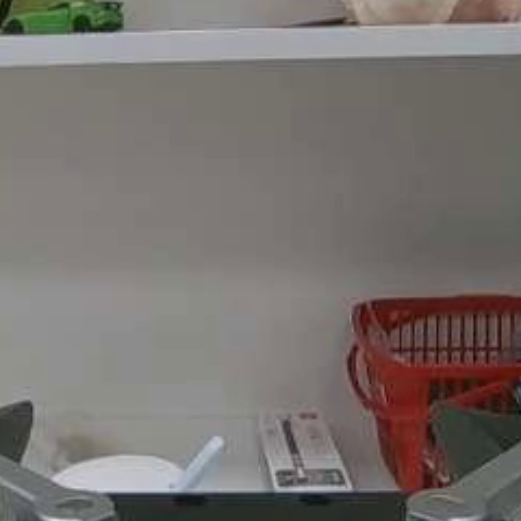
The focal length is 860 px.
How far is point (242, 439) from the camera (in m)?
0.750
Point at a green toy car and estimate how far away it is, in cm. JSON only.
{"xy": [72, 16], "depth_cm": 52.3}
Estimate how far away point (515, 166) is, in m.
0.746
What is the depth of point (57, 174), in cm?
76.8
